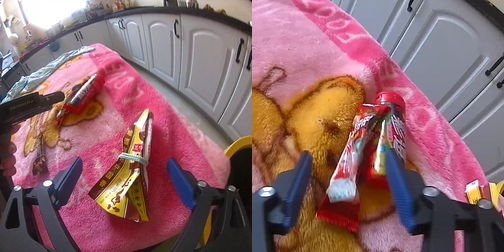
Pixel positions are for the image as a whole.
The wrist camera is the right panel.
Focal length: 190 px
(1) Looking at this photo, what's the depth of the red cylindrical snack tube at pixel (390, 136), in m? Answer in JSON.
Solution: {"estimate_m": 0.156}
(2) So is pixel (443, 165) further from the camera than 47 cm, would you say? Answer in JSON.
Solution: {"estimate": false}
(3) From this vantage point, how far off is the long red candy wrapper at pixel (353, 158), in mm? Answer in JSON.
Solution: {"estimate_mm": 141}
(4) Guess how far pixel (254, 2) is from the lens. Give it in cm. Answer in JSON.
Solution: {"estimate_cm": 22.3}
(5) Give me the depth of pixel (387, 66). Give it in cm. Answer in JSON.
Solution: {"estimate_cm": 25.4}
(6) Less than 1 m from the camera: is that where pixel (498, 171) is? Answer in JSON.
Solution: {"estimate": true}
